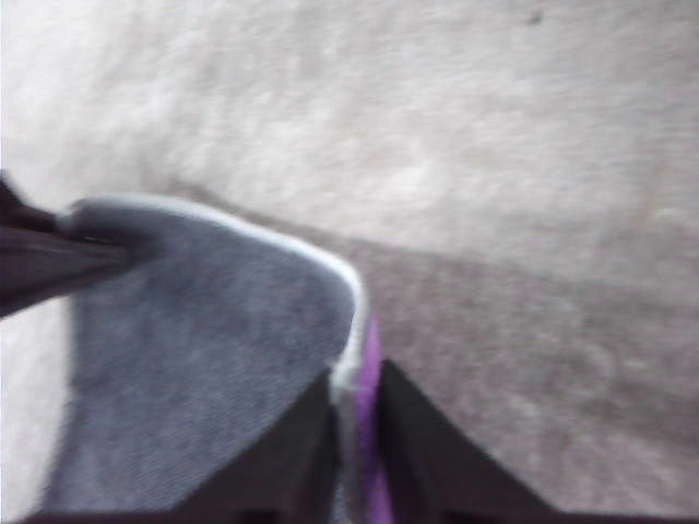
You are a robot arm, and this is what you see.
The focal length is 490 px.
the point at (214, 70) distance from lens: 9.8 inches.
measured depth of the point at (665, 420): 4.3 inches.
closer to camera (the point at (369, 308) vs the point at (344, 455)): The point at (344, 455).
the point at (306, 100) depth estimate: 8.0 inches.
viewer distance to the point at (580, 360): 4.8 inches.
